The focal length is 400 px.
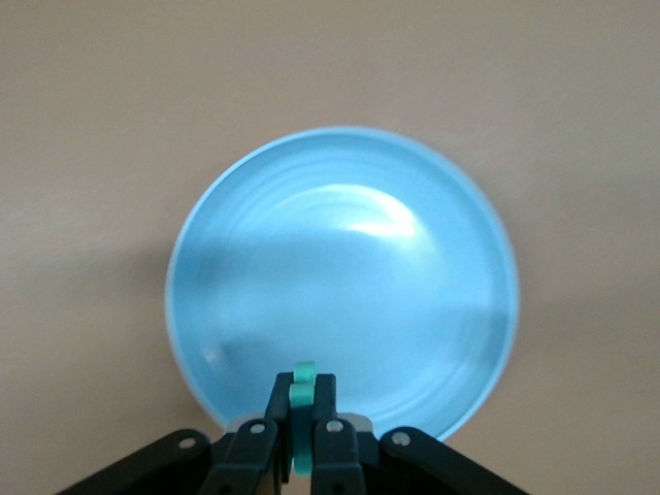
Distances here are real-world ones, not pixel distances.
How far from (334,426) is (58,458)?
9.74 inches

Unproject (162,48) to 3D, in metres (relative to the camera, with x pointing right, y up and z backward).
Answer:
(-0.103, 0.122, -0.240)

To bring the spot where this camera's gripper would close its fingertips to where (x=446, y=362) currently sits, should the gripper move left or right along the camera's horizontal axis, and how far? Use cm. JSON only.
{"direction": "right", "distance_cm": 8.0}

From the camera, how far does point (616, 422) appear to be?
0.251 meters

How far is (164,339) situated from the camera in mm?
254

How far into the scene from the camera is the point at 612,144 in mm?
238

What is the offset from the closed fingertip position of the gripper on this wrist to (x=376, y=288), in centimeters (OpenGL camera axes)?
(3.8, 3.6, -8.0)

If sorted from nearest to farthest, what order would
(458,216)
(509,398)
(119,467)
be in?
(119,467), (458,216), (509,398)

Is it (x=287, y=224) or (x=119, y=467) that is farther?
(x=287, y=224)

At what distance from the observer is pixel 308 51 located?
0.238 meters

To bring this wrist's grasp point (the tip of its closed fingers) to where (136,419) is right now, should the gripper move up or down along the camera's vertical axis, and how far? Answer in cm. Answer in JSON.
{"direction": "down", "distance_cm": 5.1}

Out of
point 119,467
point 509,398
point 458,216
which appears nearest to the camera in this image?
point 119,467

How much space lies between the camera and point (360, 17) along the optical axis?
0.236m

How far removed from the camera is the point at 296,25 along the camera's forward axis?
237 millimetres

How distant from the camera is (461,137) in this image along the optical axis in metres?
0.240

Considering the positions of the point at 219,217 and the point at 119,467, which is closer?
the point at 119,467

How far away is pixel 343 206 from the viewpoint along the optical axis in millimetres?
240

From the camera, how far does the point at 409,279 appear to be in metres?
0.242

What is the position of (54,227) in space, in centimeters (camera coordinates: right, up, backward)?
(-17.6, 1.4, -24.9)

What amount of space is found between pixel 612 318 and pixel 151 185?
0.298 meters

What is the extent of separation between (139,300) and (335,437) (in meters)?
0.189

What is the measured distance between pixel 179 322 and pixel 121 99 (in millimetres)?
141

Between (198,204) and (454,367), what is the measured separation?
0.581 feet

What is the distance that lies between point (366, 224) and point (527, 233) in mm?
99

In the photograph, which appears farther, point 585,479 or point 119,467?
point 585,479

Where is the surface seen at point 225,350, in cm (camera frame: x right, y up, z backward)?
(-6.6, -6.2, -24.4)

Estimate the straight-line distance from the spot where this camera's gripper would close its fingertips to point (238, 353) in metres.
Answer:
0.094
